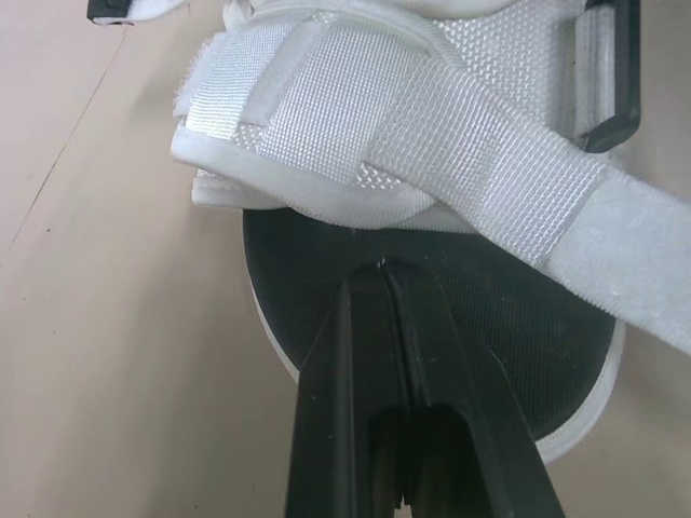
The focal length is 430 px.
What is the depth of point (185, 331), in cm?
13.0
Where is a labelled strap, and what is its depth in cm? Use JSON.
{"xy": [603, 232], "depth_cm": 7.6}
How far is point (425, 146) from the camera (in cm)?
8.6
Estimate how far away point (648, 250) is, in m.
0.074
